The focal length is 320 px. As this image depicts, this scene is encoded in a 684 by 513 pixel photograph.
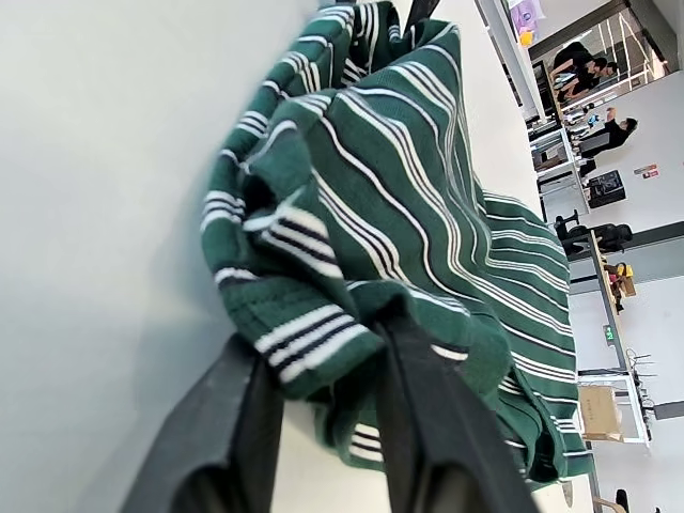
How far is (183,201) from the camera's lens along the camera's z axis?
3.93 inches

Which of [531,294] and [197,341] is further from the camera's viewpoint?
[531,294]

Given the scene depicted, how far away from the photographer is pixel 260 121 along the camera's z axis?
0.113 meters

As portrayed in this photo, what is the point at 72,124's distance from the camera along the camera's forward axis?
0.084 m

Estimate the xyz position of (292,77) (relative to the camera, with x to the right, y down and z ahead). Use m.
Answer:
(-0.018, -0.076, 0.123)

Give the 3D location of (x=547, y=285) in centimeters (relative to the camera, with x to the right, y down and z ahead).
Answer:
(17.0, 0.6, 26.7)

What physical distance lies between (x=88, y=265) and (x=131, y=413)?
0.127 ft

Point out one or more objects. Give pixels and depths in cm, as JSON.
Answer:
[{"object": "T-shirt", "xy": [406, 182], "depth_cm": 14.0}]

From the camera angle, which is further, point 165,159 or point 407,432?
point 165,159

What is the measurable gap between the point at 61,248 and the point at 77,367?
29mm

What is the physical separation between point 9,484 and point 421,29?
0.228 metres

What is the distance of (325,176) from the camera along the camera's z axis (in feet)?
0.391

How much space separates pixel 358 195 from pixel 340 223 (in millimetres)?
15

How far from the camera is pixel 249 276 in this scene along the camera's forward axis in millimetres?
77

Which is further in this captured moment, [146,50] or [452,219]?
[452,219]

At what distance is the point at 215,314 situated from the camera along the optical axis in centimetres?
10.0

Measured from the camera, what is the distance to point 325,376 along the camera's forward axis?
0.230 ft

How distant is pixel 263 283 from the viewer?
0.248ft
